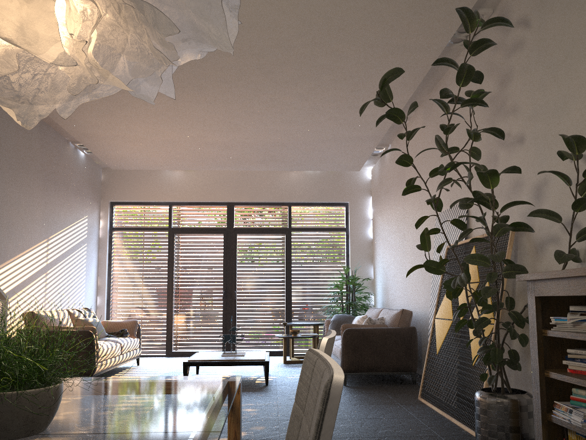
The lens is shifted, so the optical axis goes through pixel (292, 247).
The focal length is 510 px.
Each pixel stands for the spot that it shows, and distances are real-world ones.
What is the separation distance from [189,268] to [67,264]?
232 cm

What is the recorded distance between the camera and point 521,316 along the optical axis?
3.24 metres

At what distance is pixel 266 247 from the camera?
9753mm

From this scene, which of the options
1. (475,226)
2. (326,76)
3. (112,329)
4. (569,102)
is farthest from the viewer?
(112,329)

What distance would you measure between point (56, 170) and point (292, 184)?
4.14m

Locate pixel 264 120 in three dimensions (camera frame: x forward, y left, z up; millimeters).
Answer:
(6762, 386, 1705)

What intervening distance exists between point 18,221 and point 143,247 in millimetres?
3334

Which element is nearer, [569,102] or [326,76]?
[569,102]

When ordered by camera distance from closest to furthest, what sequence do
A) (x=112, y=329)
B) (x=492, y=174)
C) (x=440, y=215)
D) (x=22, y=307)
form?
(x=492, y=174) < (x=440, y=215) < (x=22, y=307) < (x=112, y=329)

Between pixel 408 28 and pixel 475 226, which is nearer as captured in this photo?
pixel 408 28

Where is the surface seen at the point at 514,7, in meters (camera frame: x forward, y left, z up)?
(4.08, -1.78, 1.94)

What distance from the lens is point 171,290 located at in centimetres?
951

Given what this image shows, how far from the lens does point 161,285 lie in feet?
31.4

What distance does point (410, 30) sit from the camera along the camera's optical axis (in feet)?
14.9

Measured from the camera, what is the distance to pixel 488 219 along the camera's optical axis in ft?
15.0

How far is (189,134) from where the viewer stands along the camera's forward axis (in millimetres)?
7328

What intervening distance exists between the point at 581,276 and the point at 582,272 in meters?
0.08

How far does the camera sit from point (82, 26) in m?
1.40

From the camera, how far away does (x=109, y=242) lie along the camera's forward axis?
31.4 feet

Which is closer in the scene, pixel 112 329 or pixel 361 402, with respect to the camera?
pixel 361 402

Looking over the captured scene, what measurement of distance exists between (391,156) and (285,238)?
265 centimetres

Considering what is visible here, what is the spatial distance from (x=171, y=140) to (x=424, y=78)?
3.78m

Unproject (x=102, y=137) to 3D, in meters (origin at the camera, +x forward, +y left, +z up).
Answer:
(7.46, 2.80, 1.62)
